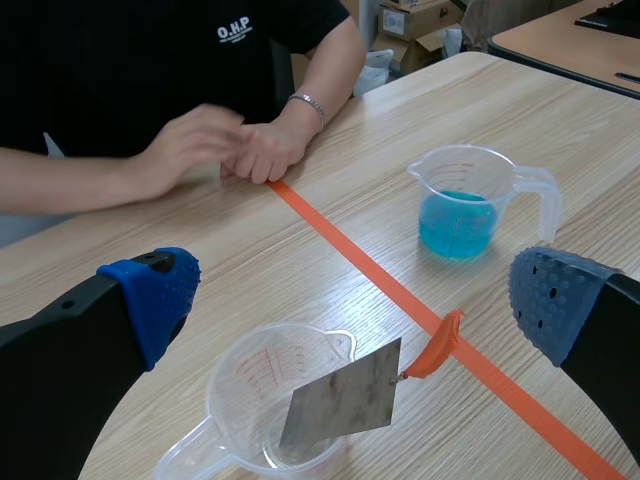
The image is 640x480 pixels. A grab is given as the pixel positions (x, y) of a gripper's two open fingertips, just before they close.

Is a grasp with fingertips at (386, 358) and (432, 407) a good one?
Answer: No

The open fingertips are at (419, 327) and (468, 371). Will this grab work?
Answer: Yes

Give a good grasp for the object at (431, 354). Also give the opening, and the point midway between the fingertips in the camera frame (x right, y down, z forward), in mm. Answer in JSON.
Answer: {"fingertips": [[412, 344], [454, 375]], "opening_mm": 40, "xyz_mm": [87, 88, 311]}

